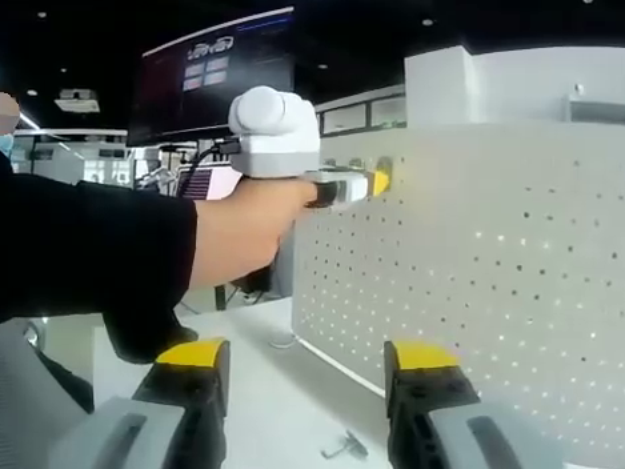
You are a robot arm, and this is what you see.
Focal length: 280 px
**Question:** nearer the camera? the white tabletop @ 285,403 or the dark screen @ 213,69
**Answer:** The white tabletop

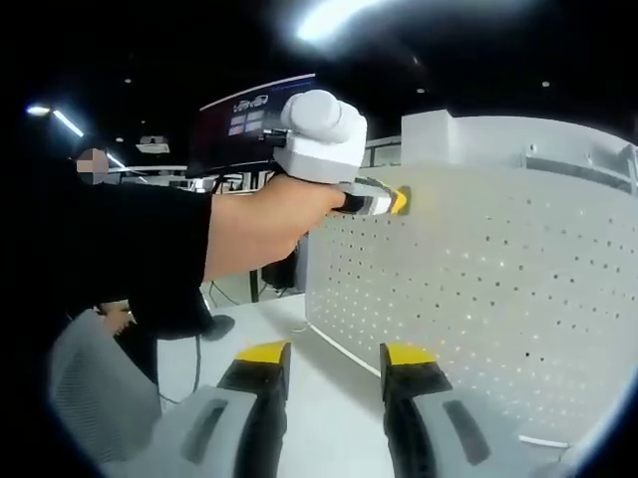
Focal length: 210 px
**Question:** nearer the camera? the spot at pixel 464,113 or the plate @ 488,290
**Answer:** The plate @ 488,290

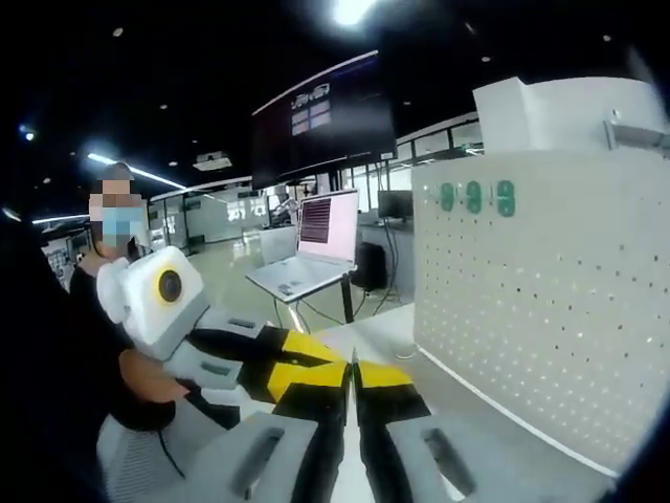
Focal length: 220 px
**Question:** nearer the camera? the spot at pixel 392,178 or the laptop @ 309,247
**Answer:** The laptop @ 309,247

